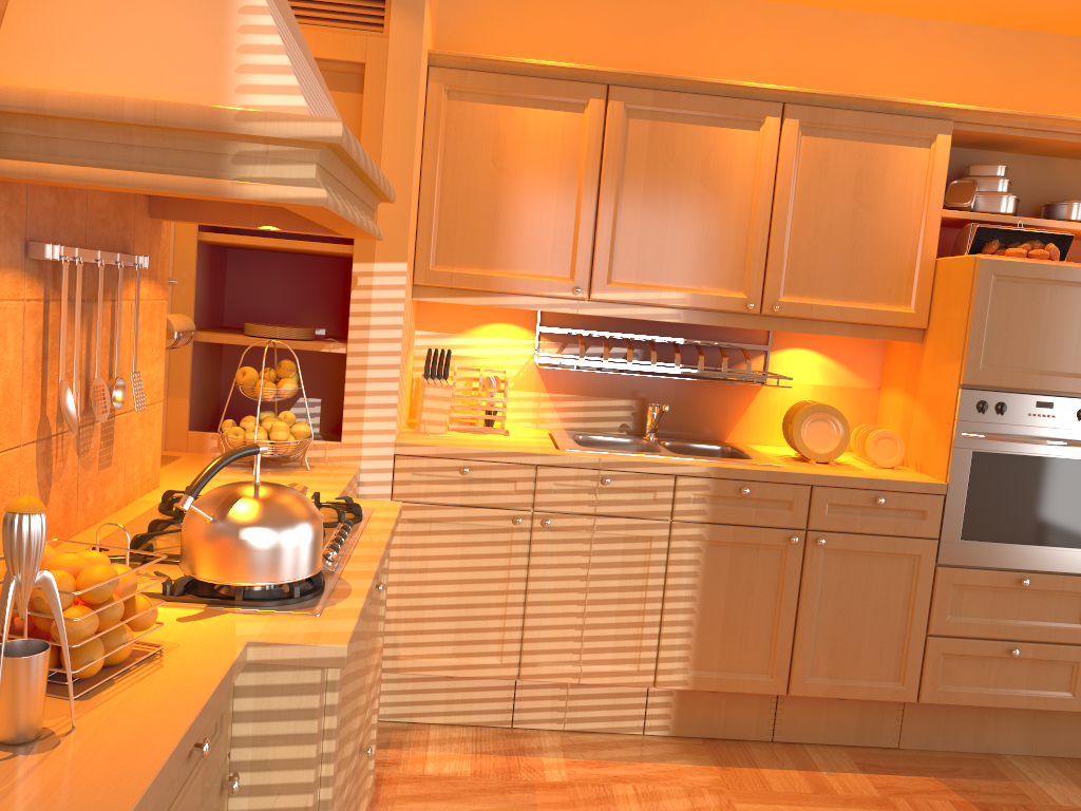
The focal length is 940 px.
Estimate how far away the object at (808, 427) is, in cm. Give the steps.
Edges: (811, 400), (811, 461)
Actual size ≈ 21.4 cm
Apparent size = 461 − 400 = 61 px
Depth = focal length × actual size ÷ apparent size = 940 × 21.4 ÷ 61 = 329.8 cm
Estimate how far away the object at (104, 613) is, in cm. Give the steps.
Edges: (122, 602), (97, 629)
Actual size ≈ 5.1 cm
Apparent size = √((122 − 97)² + (629 − 602)²) = 37 px
Depth = focal length × actual size ÷ apparent size = 940 × 5.1 ÷ 37 = 129.6 cm
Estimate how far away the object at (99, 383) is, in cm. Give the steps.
Edges: (99, 254), (107, 420)
Actual size ≈ 32.7 cm
Apparent size = √((107 − 99)² + (420 − 254)²) = 166 px
Depth = focal length × actual size ÷ apparent size = 940 × 32.7 ÷ 166 = 185.2 cm
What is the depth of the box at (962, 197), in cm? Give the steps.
Edges: (945, 195), (976, 195)
Actual size ≈ 11.3 cm
Apparent size = 976 − 945 = 31 px
Depth = focal length × actual size ÷ apparent size = 940 × 11.3 ÷ 31 = 342.6 cm
